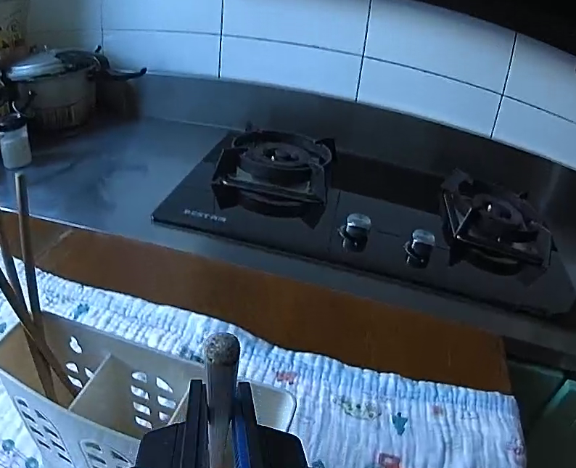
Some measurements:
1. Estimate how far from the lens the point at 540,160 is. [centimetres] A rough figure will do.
93
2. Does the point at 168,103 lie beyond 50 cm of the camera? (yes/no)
Yes.
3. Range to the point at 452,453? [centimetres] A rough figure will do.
39
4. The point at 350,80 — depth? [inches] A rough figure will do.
39
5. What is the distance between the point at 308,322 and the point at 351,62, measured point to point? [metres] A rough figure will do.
0.67
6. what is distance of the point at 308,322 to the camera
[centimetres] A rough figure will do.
53
